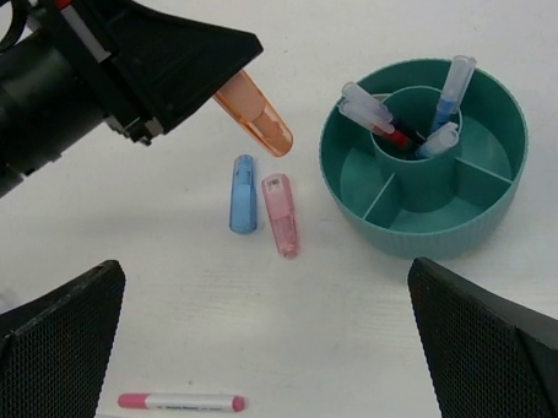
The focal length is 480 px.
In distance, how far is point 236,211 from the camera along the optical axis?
476mm

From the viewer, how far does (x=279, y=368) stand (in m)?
0.42

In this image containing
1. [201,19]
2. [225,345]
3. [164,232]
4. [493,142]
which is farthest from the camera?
[201,19]

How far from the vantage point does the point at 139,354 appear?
18.27 inches

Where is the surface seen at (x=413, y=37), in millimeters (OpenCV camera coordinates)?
(142, -180, 505)

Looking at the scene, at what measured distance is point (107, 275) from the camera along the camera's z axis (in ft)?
0.45

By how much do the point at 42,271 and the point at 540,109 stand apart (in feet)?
1.77

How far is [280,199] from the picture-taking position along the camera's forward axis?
471 mm

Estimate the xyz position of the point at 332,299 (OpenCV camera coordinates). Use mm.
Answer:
(47, 80, 428)

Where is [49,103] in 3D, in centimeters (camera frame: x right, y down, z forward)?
(-11.4, -5.2, 23.6)

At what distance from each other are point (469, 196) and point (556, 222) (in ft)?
0.26

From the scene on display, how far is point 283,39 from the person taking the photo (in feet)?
1.83

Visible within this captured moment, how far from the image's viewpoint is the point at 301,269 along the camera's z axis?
1.469ft

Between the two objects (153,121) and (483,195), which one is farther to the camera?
(483,195)

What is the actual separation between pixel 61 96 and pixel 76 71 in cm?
1.5

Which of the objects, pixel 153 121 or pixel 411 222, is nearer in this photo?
pixel 153 121

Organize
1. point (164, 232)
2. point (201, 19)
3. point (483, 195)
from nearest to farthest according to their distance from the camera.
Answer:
1. point (483, 195)
2. point (164, 232)
3. point (201, 19)

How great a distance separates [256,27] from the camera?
57.9 cm

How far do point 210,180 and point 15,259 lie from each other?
25.7cm

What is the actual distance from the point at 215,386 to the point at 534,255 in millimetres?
292

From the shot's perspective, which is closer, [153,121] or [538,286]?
[153,121]

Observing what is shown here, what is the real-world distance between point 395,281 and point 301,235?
0.318 feet

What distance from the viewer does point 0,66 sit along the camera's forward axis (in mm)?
231
